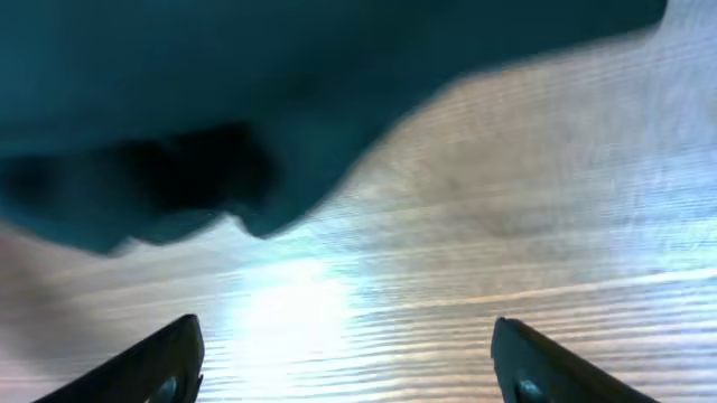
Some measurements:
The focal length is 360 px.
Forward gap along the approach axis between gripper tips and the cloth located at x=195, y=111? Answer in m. about 0.094 m
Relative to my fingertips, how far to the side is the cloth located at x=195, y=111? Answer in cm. left by 7.3 cm
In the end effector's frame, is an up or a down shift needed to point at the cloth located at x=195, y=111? up
